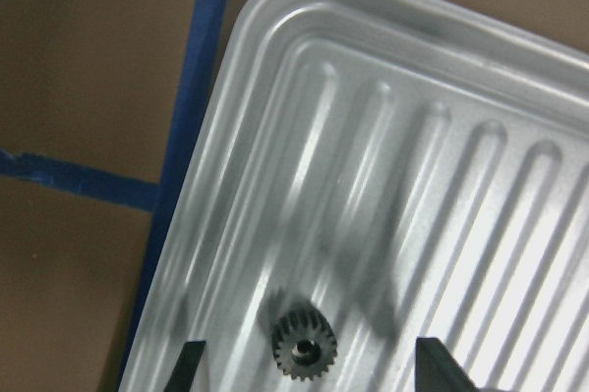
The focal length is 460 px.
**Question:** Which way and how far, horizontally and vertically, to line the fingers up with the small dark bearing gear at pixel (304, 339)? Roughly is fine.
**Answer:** left 0 cm and up 1 cm

